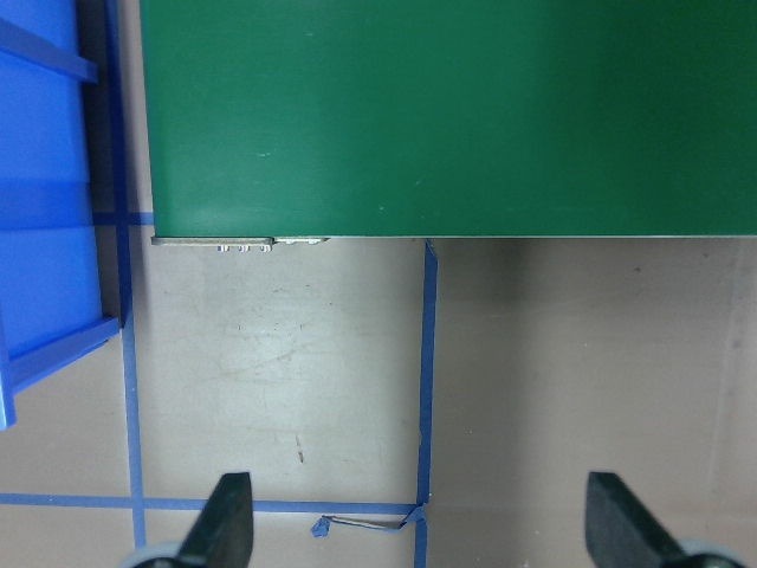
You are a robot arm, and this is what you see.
### how far in front of the tool tip is the blue plastic bin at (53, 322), along the approach
Reply in plain English.
In the pointing direction, the distance still to close between the jaws and the blue plastic bin is 206 mm.

### How much left-right adjustment before the fingers are lined up with the blue plastic bin? Reply in plain English.
To line the gripper up with the blue plastic bin, it needs to move 233 mm to the left.

